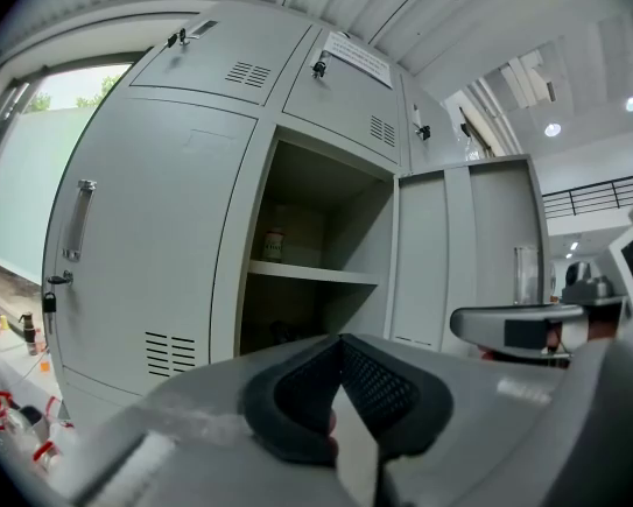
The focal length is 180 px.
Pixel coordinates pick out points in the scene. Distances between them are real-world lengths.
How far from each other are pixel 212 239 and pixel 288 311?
0.479 meters

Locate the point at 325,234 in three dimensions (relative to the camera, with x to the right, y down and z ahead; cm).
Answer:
(3.4, -6.9, 64.6)

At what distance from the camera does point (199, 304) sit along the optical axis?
18.9cm

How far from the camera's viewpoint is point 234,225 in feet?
0.680

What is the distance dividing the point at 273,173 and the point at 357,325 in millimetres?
420

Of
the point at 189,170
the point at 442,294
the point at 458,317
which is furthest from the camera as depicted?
the point at 442,294

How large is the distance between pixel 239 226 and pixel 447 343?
33.7cm

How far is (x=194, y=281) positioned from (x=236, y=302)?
55 mm

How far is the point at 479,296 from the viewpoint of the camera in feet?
0.641

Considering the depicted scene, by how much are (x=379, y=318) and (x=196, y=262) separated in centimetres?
33.0

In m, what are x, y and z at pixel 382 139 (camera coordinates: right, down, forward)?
(0.135, -0.237, 0.306)

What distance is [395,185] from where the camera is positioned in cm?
30.6

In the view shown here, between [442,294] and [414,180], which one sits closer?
[442,294]

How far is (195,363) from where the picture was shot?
179mm

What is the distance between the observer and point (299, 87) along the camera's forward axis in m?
0.242

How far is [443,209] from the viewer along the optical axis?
24.7cm

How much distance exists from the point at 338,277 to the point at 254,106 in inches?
12.64

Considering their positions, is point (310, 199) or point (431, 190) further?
point (310, 199)

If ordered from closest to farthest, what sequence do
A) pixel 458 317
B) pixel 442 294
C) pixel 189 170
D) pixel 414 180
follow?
pixel 458 317, pixel 189 170, pixel 442 294, pixel 414 180

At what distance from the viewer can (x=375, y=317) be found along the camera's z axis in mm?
346

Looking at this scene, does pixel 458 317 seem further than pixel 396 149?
No

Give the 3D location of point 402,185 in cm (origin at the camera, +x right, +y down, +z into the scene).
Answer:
(17.1, -13.4, 31.0)

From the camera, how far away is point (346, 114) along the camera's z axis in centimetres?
27.7
